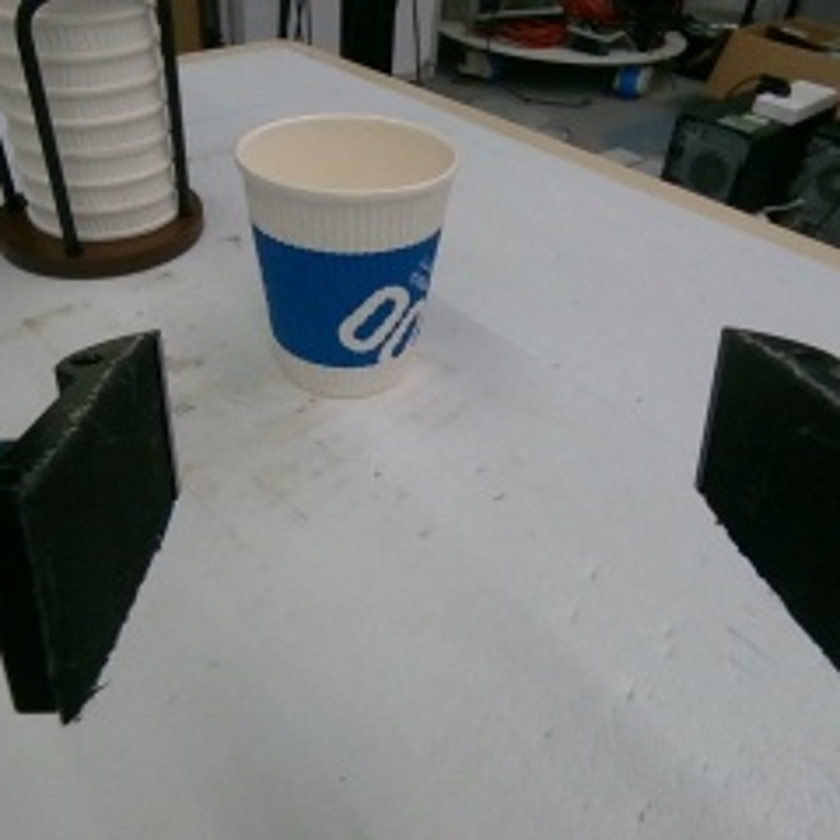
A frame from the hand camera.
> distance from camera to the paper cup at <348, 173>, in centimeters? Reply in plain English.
The paper cup at <348, 173> lies at roughly 31.2 cm from the camera.
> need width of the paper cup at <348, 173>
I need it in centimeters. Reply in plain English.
For the paper cup at <348, 173>, the width is 6.4 cm.
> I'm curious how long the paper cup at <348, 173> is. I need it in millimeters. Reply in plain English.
The real-world length of the paper cup at <348, 173> comes to approximately 111 mm.
